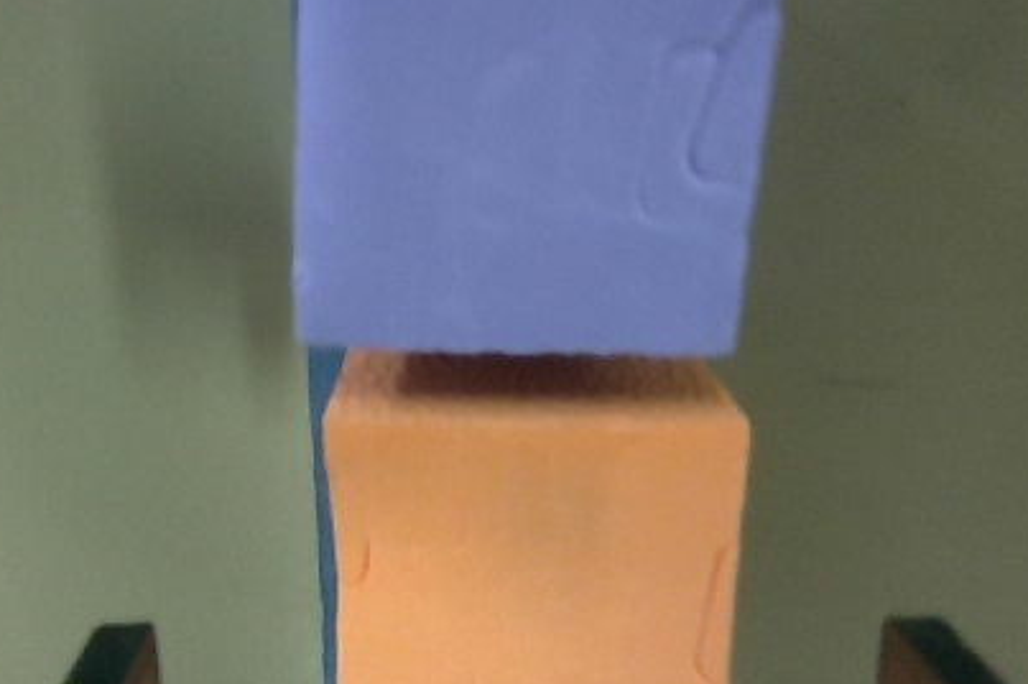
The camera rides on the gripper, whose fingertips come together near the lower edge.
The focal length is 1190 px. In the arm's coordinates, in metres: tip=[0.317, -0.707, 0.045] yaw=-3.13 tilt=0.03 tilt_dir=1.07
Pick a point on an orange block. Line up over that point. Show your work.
Orange block: at (539, 509)
Where the gripper would land: (516, 631)
Offset right in the picture ≈ 0.004 m
Offset up in the picture ≈ 0.018 m
Picture right, in the arm's axes = (cos(yaw), sin(yaw)) = (cos(-3.13), sin(-3.13)) = (-1.000, -0.012)
Picture up, in the arm's axes = (-sin(yaw), cos(yaw)) = (0.012, -1.000)
Move = offset right × picture right + offset up × picture up = 0.004 × (-1.000, -0.012) + 0.018 × (0.012, -1.000) = (-0.004, -0.018) m
Target = tip + move = (0.317, -0.707) + (-0.004, -0.018) = (0.313, -0.725) m
Distance to move = √((-0.004)² + (-0.018)²) = 0.018 m
Lined up already (within 0.02 m)? 0.018 < 0.02, so yes
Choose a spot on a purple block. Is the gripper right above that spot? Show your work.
Purple block: at (539, 47)
Where the gripper would land: (516, 631)
Offset right in the picture ≈ 0.004 m
Offset up in the picture ≈ 0.078 m
Picture right, in the arm's axes = (cos(yaw), sin(yaw)) = (cos(-3.13), sin(-3.13)) = (-1.000, -0.012)
Picture up, in the arm's axes = (-sin(yaw), cos(yaw)) = (0.012, -1.000)
Move = offset right × picture right + offset up × picture up = 0.004 × (-1.000, -0.012) + 0.078 × (0.012, -1.000) = (-0.003, -0.078) m
Target = tip + move = (0.317, -0.707) + (-0.003, -0.078) = (0.314, -0.785) m
Distance to move = √((-0.003)² + (-0.078)²) = 0.078 m
Lined up (within 0.02 m)? 0.078 ≥ 0.02, so no
